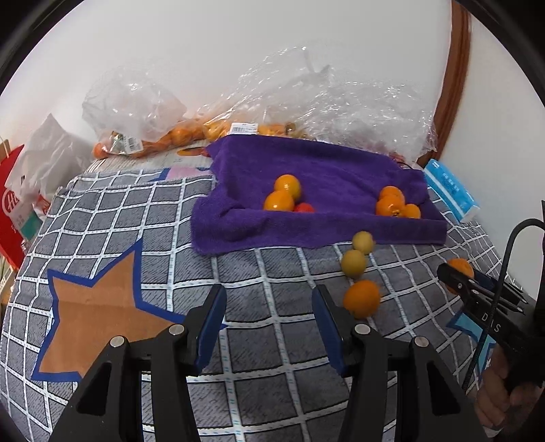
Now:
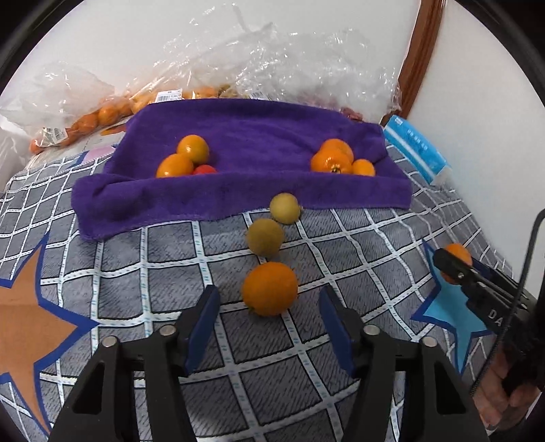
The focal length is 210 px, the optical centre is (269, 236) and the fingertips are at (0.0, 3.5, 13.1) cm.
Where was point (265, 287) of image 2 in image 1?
[363, 298]
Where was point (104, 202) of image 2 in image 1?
[229, 225]
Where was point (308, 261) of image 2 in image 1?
[379, 282]
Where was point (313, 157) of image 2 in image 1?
[378, 202]
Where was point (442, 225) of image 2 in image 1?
[469, 257]
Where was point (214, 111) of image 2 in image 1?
[288, 150]
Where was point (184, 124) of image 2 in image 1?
[264, 159]
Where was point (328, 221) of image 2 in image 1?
[389, 253]
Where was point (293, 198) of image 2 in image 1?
[370, 235]
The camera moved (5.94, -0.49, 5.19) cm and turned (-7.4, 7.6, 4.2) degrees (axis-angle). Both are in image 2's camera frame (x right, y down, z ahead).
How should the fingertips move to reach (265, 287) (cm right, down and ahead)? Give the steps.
Match in image 1: (363, 298)
Lens distortion: too large to triangulate
Depth: about 11.1 cm
Right of the camera = (x - centre x) * depth / focal length = (265 - 269) * 11.1 / 210 = -0.2 cm
Down from the camera = (y - centre y) * depth / focal length = (287 - 236) * 11.1 / 210 = 2.7 cm
Offset = (right, down, depth) - fingertips = (-0.2, 2.7, 11.1) - (0.0, 3.5, 13.1) = (-0.2, -0.8, -2.0) cm
Is that point where the fingertips would close? maybe
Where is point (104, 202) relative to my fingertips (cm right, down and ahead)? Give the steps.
Match in image 1: (229, 225)
Lens distortion: too large to triangulate
Depth: about 11.3 cm
Right of the camera: about -11.7 cm
Down from the camera: about -2.4 cm
Offset = (right, down, depth) - fingertips = (-11.7, -2.4, 11.3) - (0.0, 3.5, 13.1) = (-11.7, -5.9, -1.8) cm
Is that point where the fingertips would close? no
